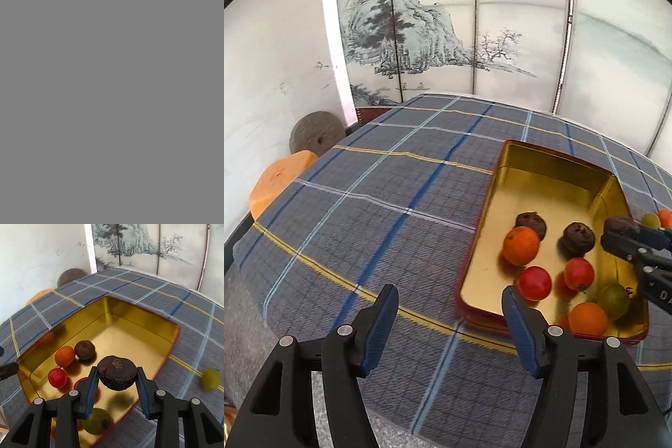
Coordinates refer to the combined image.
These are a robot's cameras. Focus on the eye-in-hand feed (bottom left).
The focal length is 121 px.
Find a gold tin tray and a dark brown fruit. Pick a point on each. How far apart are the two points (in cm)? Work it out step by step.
Gold tin tray: at (126, 327), depth ~ 25.0 cm
Dark brown fruit: at (117, 374), depth ~ 10.1 cm
Difference across the image ~ 5.8 cm
Depth difference = 25.0 - 10.1 = 14.9 cm
Total distance = sqrt(difference across the image**2 + depth difference**2) = sqrt(5.8**2 + 14.9**2) = 16.0 cm
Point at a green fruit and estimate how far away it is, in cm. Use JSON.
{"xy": [211, 379], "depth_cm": 13.1}
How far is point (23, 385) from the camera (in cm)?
12.3
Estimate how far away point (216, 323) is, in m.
0.25
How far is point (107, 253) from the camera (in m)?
1.23
